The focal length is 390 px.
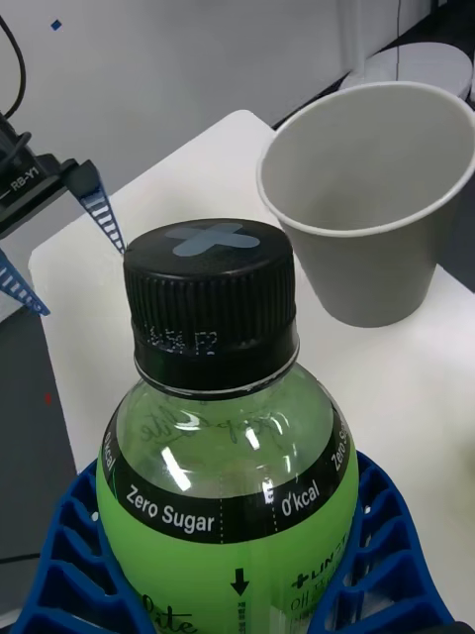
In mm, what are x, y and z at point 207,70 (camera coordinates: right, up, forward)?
(-112, 1070, 1655)

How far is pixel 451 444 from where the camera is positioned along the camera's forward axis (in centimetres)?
43.4

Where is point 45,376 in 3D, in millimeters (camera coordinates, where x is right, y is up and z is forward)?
(-854, -258, 1755)

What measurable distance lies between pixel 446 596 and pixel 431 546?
0.04 metres

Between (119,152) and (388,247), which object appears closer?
(388,247)

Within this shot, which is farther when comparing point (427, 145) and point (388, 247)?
point (427, 145)

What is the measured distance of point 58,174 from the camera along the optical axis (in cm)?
39.7

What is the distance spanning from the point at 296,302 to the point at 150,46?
1.44 m

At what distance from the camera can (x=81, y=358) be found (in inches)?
26.91

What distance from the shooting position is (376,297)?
448mm

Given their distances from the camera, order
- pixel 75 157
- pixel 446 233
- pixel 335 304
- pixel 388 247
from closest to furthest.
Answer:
1. pixel 388 247
2. pixel 446 233
3. pixel 335 304
4. pixel 75 157

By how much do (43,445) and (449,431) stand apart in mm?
1580

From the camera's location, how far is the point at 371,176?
0.51 metres

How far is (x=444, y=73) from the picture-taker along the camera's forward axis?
170.5 cm

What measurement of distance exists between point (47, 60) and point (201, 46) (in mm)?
602

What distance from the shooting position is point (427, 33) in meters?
1.97

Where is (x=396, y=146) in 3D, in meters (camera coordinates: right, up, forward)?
(0.194, 0.207, 0.459)

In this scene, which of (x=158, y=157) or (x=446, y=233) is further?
(x=158, y=157)

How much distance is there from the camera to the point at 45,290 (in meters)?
0.81

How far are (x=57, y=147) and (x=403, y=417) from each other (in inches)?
65.50

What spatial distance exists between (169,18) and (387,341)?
157.9 centimetres

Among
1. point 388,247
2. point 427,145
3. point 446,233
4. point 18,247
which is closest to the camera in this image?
point 388,247

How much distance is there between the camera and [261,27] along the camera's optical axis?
64.68 inches
